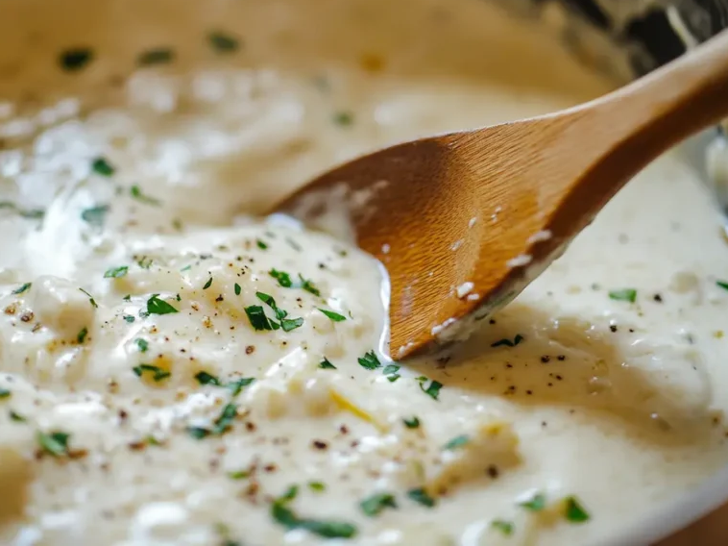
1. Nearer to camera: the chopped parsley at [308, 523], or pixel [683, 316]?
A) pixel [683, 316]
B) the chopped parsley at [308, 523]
B)
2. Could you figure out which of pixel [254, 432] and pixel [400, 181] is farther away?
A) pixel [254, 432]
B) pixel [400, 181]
B)
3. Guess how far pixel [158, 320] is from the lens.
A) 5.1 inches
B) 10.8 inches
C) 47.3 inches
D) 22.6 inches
B)
